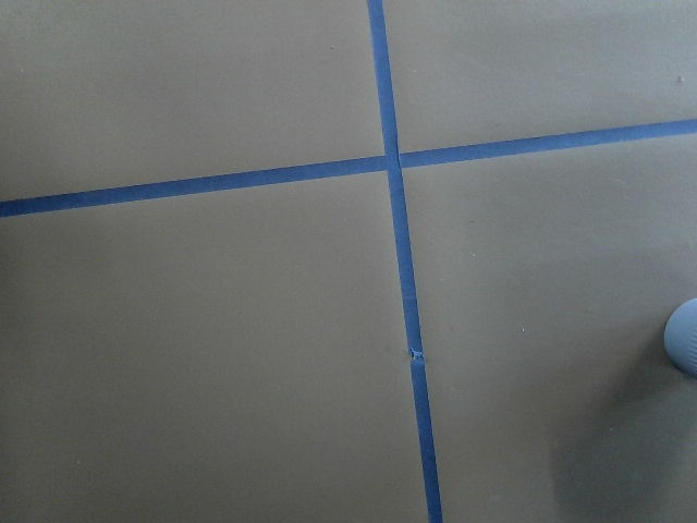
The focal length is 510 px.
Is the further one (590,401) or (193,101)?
(590,401)

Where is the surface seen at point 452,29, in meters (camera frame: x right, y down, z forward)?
(0.069, -0.156, 0.337)

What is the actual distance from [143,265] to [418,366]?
0.648 ft

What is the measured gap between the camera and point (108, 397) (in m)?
0.339

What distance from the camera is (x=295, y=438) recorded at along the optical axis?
0.348m

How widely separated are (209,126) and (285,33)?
0.258 feet

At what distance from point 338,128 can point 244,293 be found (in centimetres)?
12.7

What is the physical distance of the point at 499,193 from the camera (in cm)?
34.6

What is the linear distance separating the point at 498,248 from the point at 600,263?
0.074m

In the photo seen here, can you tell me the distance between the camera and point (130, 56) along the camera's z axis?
326mm

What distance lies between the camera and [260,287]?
34.0 centimetres

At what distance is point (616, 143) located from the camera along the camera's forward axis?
348 mm

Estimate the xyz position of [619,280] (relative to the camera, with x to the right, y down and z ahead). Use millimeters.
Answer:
(189, 11, 355)

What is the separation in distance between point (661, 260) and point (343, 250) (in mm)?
224

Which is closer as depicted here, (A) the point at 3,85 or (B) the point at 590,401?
(A) the point at 3,85

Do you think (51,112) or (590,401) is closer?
(51,112)

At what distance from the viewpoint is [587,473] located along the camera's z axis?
0.363 meters

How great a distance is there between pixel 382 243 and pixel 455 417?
0.132 m

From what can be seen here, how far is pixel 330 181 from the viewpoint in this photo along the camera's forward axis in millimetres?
339

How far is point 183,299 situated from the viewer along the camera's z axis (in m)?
0.338

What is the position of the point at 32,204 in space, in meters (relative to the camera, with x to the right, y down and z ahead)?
(-0.206, -0.039, 0.328)
